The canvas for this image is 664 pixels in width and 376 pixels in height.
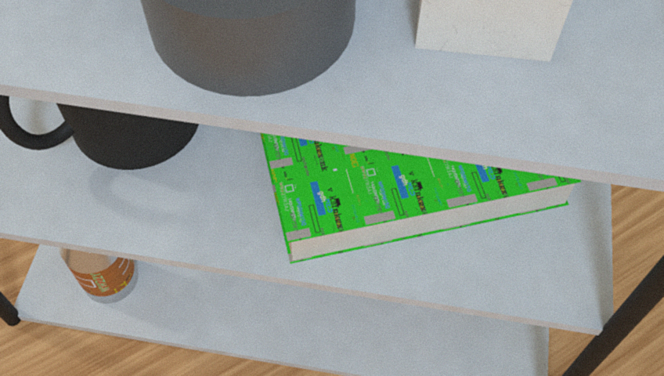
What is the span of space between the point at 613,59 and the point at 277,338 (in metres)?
0.362

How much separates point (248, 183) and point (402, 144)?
195mm

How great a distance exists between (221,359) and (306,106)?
1.103 ft

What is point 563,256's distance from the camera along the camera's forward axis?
472 millimetres

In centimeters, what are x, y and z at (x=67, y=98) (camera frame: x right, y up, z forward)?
(-11.7, 4.0, 33.7)

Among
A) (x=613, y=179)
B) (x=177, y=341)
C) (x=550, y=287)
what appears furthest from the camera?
(x=177, y=341)

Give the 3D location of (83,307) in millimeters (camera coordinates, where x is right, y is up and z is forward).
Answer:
(-204, -98, 623)

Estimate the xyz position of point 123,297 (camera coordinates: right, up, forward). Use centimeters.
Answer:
(-17.1, -9.0, 62.5)

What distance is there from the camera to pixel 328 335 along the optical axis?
0.612 m

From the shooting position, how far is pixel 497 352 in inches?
23.83

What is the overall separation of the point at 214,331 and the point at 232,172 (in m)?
0.170

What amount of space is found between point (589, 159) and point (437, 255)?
168 mm

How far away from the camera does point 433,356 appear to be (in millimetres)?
603

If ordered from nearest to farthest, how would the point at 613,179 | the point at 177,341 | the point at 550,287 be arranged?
1. the point at 613,179
2. the point at 550,287
3. the point at 177,341

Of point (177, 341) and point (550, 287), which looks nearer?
point (550, 287)

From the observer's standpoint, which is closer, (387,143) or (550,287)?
(387,143)

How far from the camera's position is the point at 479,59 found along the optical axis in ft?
1.135

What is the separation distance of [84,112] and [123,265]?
0.590 ft

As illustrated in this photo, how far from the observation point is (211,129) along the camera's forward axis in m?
0.521

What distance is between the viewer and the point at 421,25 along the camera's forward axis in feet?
1.102

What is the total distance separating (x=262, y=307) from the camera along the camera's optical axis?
0.624 m

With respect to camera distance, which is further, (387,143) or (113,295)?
(113,295)

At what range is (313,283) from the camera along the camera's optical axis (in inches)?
18.20
